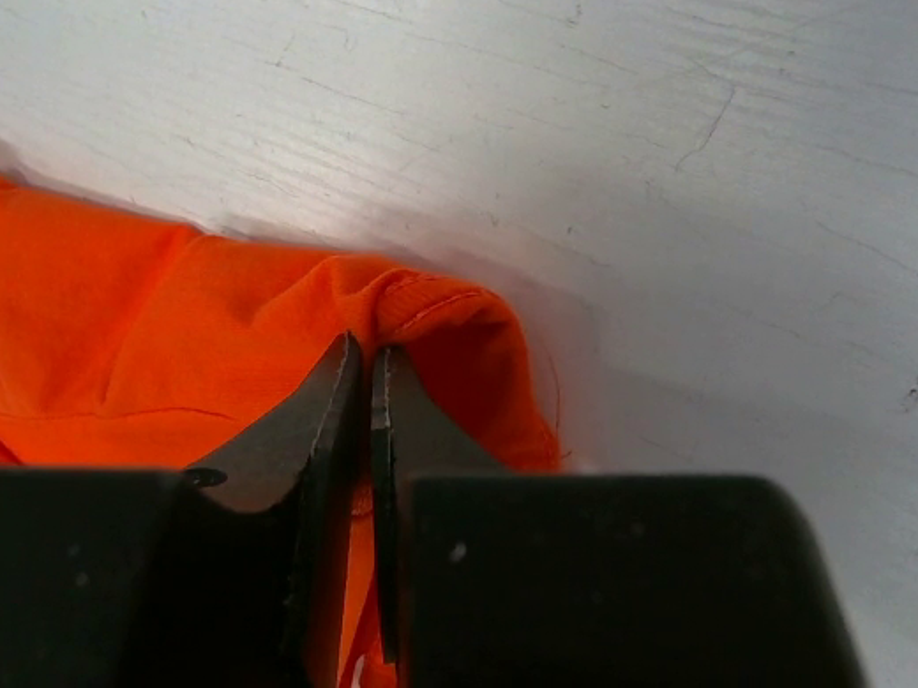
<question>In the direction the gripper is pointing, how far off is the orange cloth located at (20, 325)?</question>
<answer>0.046 metres</answer>
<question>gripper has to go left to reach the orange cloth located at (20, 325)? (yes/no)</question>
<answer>yes</answer>
